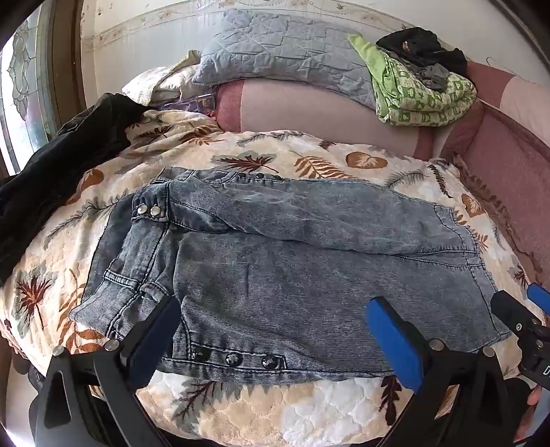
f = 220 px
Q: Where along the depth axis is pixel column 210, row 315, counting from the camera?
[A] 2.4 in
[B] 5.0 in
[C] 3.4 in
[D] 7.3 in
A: [D] 7.3 in
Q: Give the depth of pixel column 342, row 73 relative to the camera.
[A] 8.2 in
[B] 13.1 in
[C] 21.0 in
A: [C] 21.0 in
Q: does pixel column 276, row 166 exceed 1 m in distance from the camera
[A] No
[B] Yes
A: [A] No
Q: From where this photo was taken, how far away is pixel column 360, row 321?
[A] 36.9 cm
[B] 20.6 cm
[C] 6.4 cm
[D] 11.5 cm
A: [B] 20.6 cm
